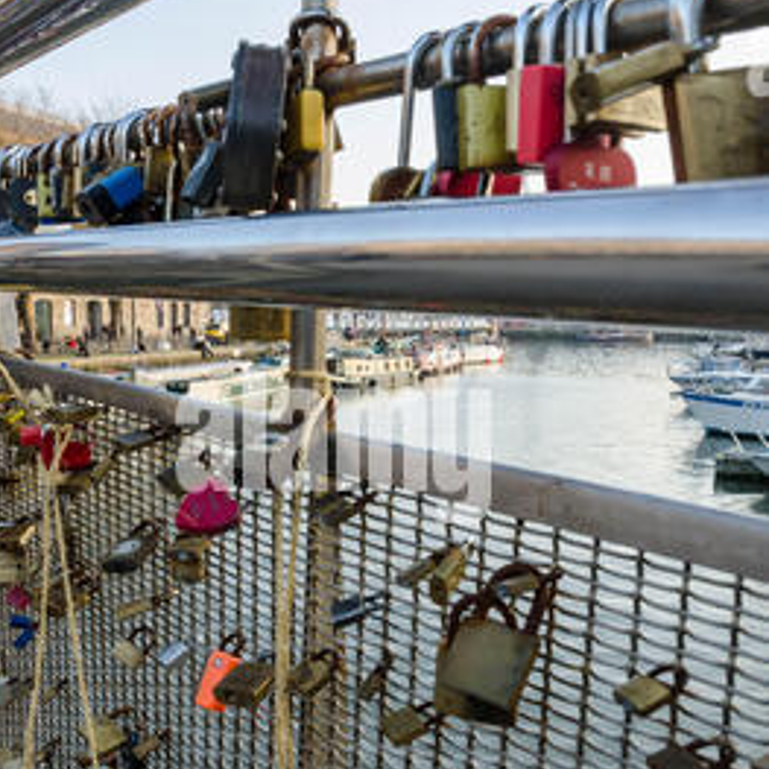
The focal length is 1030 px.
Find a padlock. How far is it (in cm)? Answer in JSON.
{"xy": [577, 141], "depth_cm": 45.3}
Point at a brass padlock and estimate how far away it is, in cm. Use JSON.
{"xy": [489, 650], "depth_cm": 54.5}
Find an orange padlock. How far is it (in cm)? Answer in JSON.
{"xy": [220, 671], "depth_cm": 78.1}
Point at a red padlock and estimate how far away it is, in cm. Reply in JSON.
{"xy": [542, 92], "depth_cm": 46.1}
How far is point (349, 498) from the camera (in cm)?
73.2
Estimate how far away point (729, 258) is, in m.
0.28
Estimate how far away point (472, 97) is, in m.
0.51
